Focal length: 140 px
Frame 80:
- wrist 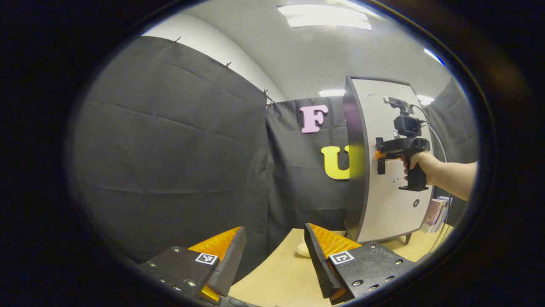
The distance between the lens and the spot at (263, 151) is 117.1 cm.
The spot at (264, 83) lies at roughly 214.2 cm from the camera.
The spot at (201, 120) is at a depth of 68.1 cm.
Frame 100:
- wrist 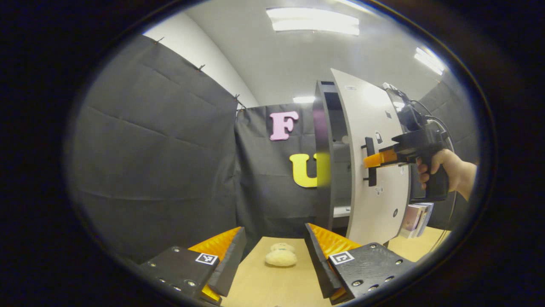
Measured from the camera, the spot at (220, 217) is 85.4 cm away.
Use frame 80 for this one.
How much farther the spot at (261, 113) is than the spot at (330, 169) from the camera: 24.1 cm.
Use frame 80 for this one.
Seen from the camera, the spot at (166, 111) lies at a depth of 48.3 cm.
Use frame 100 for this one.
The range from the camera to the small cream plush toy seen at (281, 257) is 44.0 cm.
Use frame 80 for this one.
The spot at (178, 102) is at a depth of 54.2 cm.
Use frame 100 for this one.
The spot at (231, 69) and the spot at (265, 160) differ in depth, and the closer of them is the spot at (265, 160).
